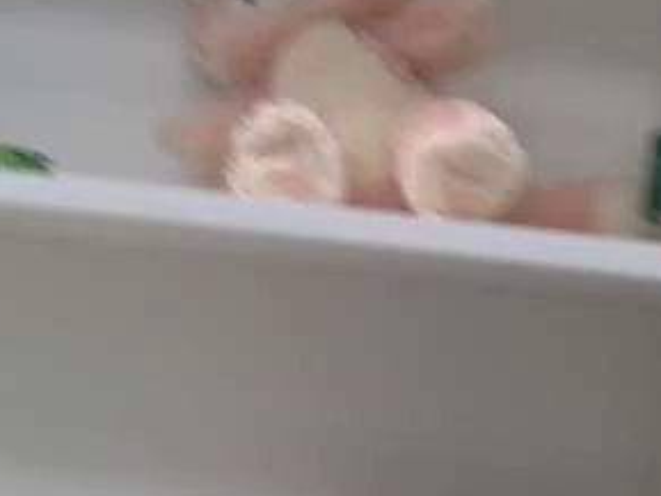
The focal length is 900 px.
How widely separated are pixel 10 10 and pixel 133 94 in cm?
12.3

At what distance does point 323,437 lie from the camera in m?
0.70

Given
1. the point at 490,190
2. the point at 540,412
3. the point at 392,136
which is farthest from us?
the point at 540,412

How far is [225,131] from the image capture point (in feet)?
2.11

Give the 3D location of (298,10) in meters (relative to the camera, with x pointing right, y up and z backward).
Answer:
(-0.021, 0.160, -0.630)

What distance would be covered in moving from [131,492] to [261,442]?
11.3 cm

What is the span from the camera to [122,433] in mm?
718

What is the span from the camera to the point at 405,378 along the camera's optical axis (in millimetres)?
702

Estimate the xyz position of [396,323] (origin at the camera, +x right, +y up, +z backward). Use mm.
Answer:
(53, -60, -707)

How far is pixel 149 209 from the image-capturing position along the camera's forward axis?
0.48 metres

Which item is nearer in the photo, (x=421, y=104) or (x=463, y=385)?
(x=421, y=104)

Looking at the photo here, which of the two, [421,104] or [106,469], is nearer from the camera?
[421,104]

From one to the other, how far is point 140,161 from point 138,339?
0.14 metres

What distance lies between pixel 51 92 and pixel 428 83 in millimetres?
312

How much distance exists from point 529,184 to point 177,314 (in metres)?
0.30

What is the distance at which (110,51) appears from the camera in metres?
0.75

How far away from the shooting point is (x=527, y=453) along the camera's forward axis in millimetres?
688

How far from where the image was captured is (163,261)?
2.381 ft

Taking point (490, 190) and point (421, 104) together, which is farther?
point (421, 104)

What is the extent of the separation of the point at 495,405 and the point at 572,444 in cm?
6.9

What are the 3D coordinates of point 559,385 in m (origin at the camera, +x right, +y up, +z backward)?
(0.181, -0.108, -0.692)

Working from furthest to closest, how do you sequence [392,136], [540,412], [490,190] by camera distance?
1. [540,412]
2. [392,136]
3. [490,190]

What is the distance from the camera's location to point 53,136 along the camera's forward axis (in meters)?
0.75
